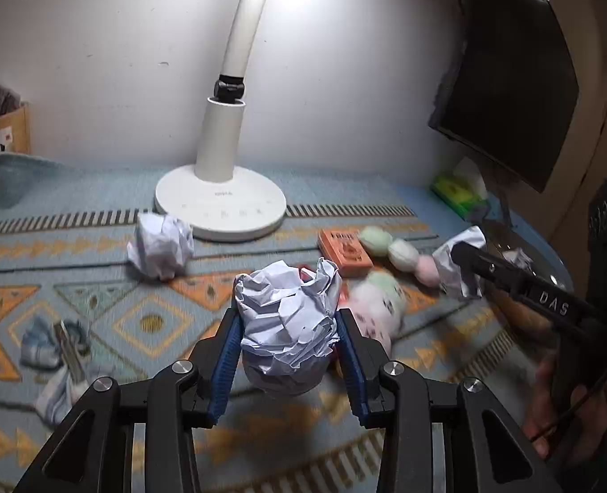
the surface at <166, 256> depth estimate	18.4 cm
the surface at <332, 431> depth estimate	14.7 cm
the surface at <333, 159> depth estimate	45.3 cm
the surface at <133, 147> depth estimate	29.4 cm
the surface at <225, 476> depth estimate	10.7 cm
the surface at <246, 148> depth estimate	37.5 cm
